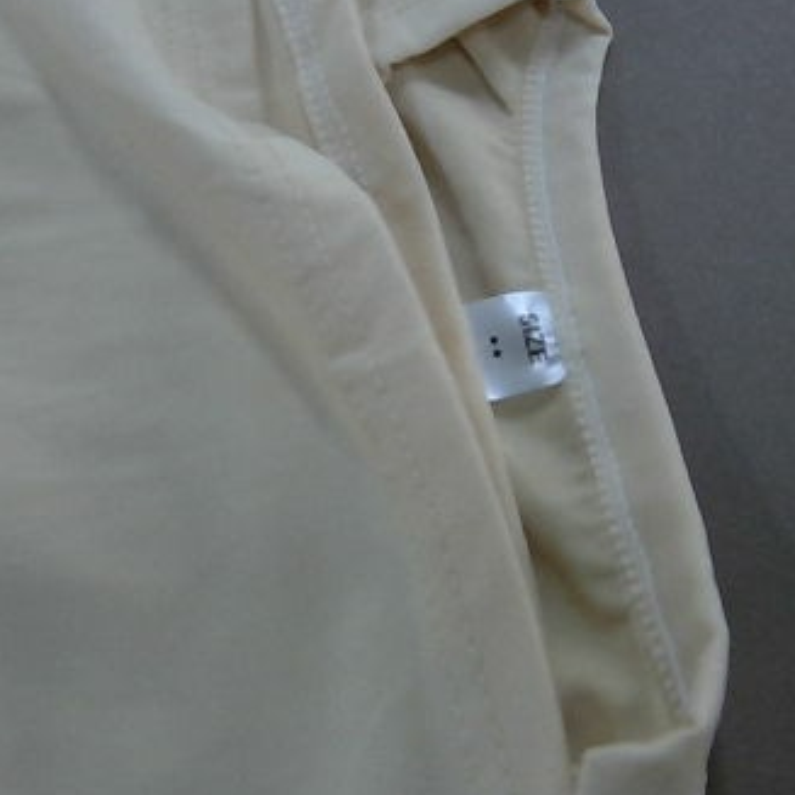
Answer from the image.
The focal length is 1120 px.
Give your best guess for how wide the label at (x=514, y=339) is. Close to 1.5 centimetres.
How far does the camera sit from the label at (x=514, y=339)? Depth: 21.1 centimetres.
